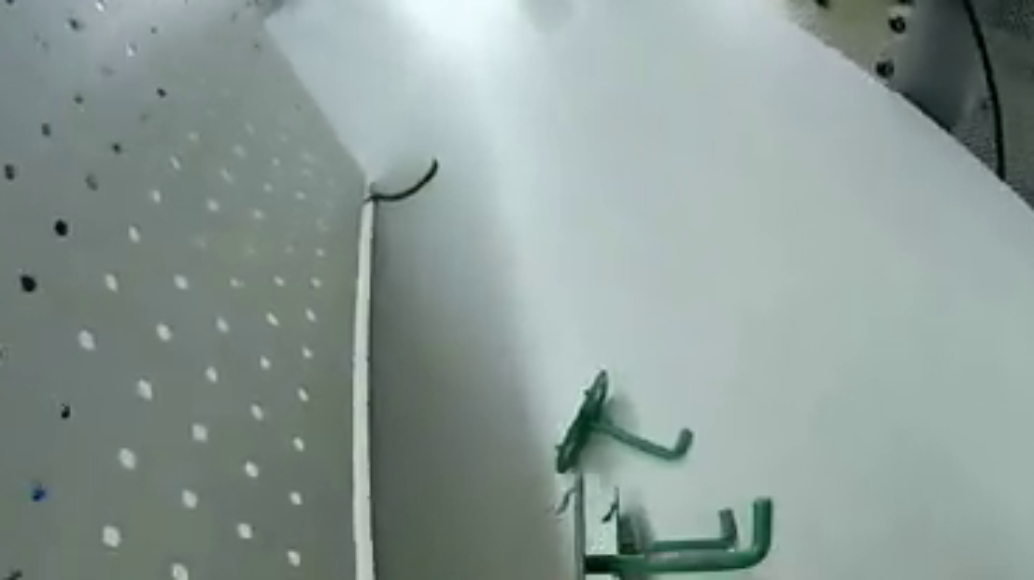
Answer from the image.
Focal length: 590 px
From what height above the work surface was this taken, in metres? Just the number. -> 0.204
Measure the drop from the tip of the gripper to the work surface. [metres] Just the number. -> 0.084
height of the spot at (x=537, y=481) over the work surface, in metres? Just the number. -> 0.000
